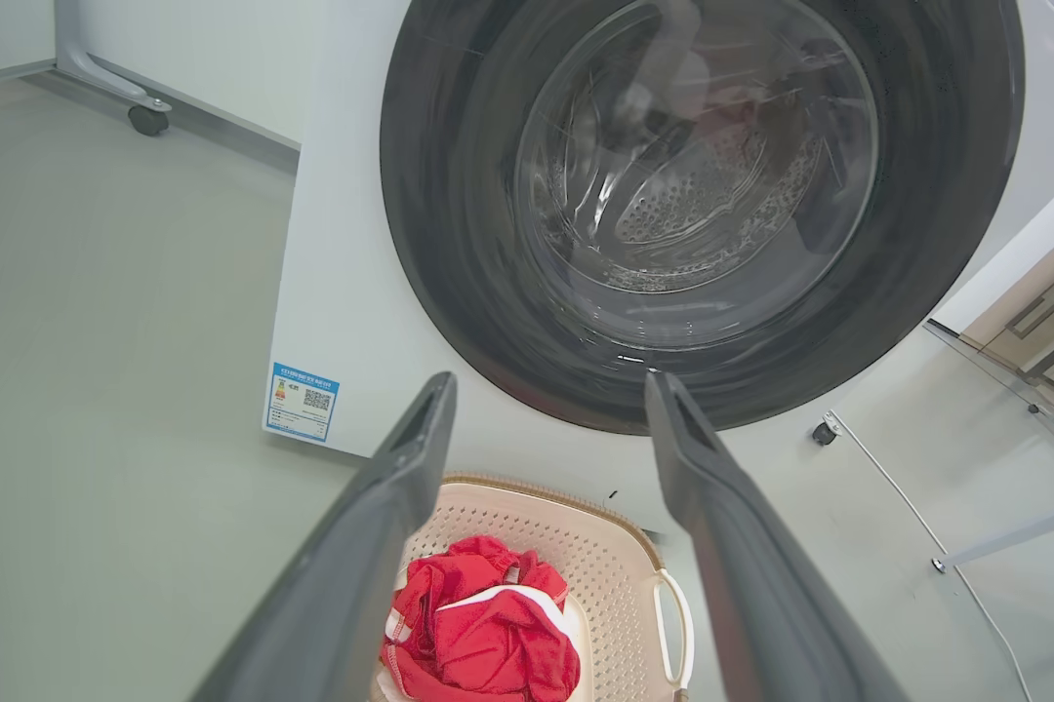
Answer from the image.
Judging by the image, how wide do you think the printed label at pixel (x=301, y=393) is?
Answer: 7.0 cm.
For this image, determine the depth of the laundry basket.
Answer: 55.6 cm.
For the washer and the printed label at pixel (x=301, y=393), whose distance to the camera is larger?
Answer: The printed label.
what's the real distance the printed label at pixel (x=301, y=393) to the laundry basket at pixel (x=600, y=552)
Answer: 38.8 cm.
